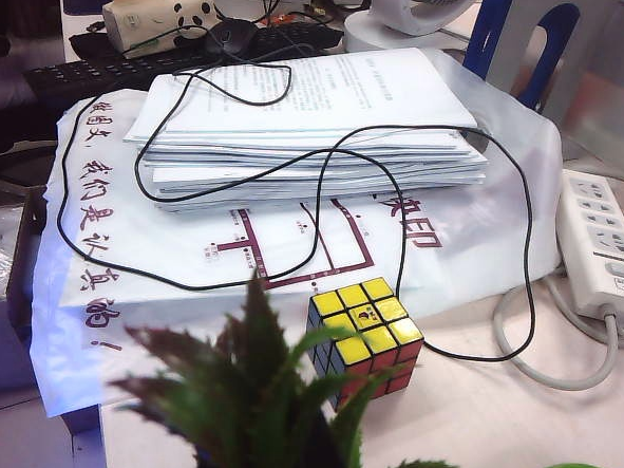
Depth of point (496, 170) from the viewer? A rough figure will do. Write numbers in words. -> Forty-seven centimetres.
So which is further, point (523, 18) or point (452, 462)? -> Point (523, 18).
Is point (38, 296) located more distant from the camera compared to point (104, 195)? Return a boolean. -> False
